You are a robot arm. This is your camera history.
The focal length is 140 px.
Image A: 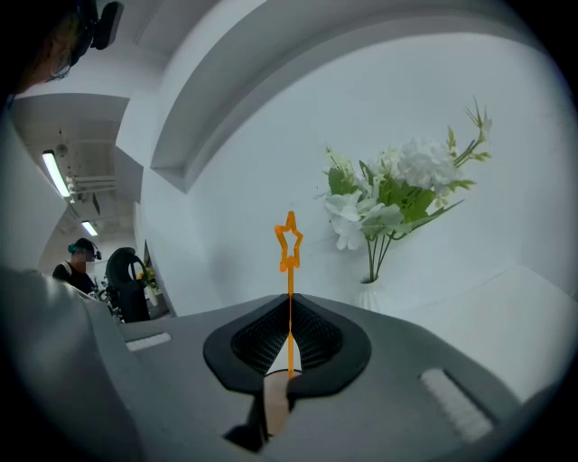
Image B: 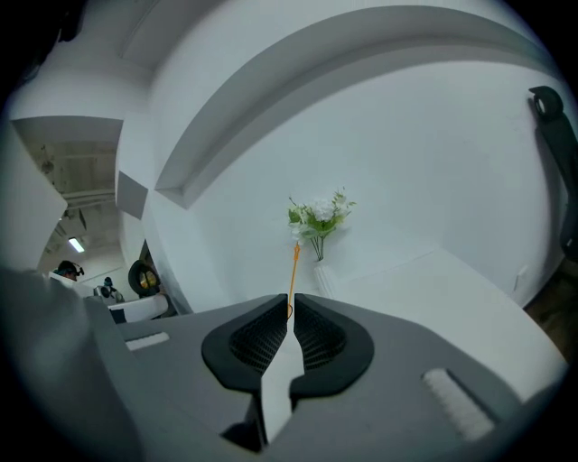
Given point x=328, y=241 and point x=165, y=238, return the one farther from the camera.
point x=165, y=238
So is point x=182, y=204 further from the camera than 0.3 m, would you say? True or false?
true
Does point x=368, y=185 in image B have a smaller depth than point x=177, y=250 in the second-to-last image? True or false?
true
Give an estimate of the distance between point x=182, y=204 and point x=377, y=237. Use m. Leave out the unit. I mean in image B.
0.93
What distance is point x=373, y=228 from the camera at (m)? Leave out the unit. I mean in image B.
0.36
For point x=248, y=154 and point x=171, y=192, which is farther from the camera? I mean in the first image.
point x=171, y=192
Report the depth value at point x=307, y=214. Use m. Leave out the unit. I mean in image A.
0.28
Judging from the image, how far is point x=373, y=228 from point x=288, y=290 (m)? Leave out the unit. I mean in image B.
0.37
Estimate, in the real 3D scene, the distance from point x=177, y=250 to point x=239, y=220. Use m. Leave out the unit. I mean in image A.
0.34
